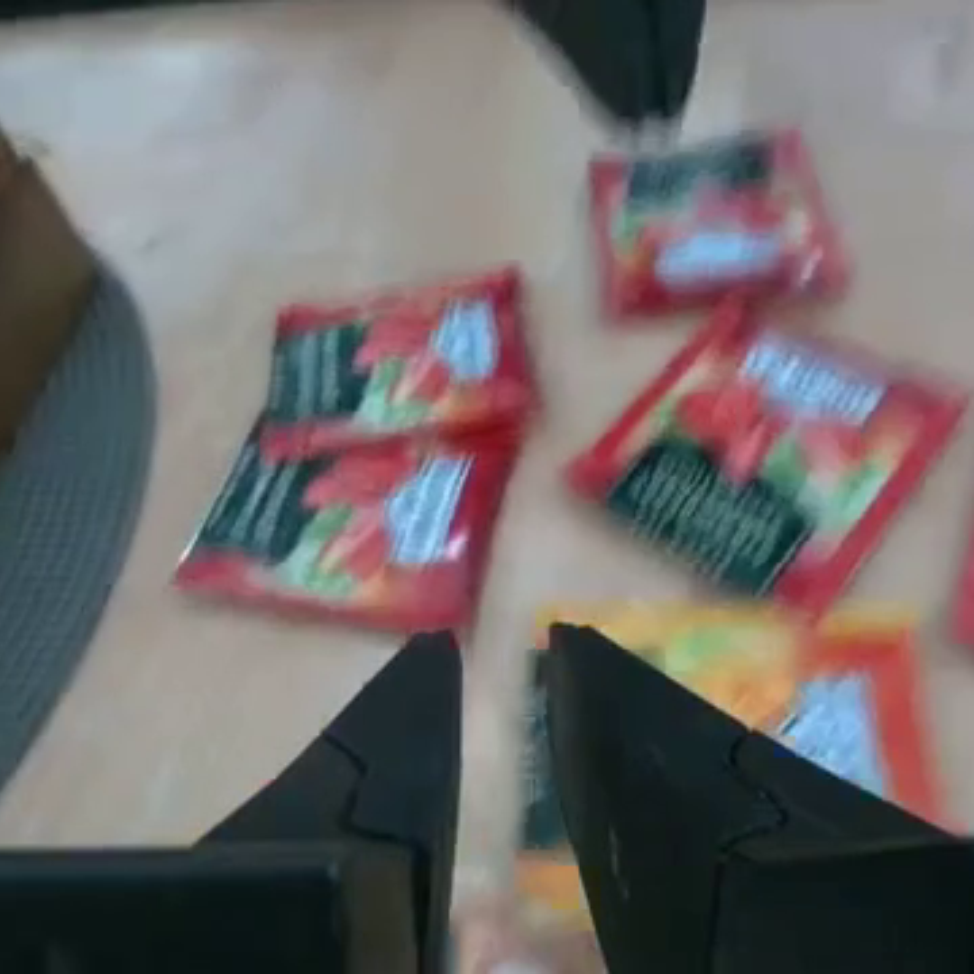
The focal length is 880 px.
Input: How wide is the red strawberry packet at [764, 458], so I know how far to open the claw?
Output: 6.4 cm.
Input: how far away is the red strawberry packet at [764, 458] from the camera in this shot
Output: 20.3 cm.
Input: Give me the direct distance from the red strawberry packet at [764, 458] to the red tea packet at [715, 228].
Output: 8.4 cm.
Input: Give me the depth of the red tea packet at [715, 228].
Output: 25.1 cm.
